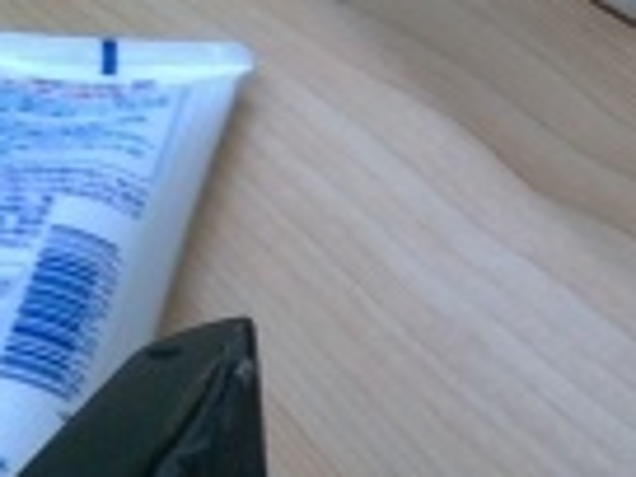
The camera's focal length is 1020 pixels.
Q1. Distance between the tube located at 2,278 and the point at 240,343 please
a) 42 millimeters
b) 90 millimeters
c) 19 millimeters
A1. b) 90 millimeters

Q2. I want to know how far the tube located at 2,278 is from the camera.
a) 174 millimeters
b) 341 millimeters
A2. a) 174 millimeters

Q3. Let me know the depth of the point at 250,282.
a) 395 millimeters
b) 104 millimeters
c) 203 millimeters
A3. c) 203 millimeters

